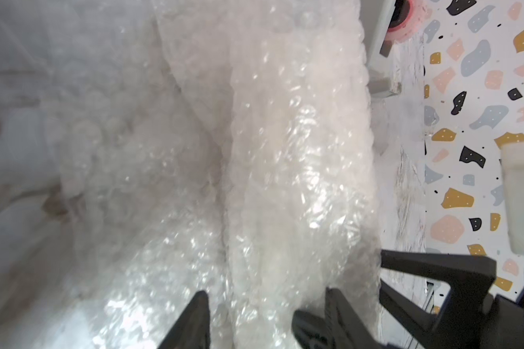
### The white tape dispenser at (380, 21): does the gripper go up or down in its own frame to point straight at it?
Up.

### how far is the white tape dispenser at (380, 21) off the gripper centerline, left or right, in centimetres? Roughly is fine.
9cm right.

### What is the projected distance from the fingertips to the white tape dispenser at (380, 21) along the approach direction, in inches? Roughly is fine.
7in.

